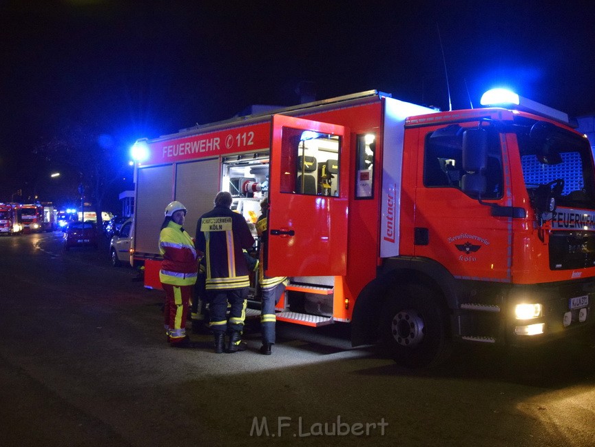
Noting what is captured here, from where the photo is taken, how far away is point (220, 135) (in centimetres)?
827

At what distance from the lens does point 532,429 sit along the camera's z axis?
161 inches

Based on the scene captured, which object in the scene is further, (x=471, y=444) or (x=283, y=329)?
(x=283, y=329)

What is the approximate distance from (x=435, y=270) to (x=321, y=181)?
1965 millimetres

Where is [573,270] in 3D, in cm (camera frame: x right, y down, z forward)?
(277, 47, 551)

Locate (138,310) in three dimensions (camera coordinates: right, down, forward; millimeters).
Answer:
(-2670, 1461, 9508)

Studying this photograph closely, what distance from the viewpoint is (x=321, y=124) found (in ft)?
20.1

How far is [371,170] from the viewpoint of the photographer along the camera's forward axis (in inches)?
245

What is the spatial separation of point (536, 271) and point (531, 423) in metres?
1.42

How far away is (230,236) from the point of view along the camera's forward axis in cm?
640

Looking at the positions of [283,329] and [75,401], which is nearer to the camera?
[75,401]

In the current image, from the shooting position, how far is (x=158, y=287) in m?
9.07

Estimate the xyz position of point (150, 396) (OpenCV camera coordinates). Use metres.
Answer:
(-1.27, 1.49, 4.90)

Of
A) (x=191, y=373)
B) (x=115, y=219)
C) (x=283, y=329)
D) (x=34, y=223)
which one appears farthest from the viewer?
(x=34, y=223)

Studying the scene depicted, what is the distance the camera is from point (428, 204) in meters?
5.65

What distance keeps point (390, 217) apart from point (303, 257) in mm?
1048

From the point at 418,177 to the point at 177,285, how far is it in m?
3.20

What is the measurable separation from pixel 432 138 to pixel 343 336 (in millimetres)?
2913

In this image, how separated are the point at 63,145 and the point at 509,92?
33.1m

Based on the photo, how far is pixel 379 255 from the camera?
6.01 metres

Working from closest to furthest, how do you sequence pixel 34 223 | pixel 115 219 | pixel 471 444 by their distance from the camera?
pixel 471 444
pixel 115 219
pixel 34 223

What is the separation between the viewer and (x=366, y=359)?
20.5 ft
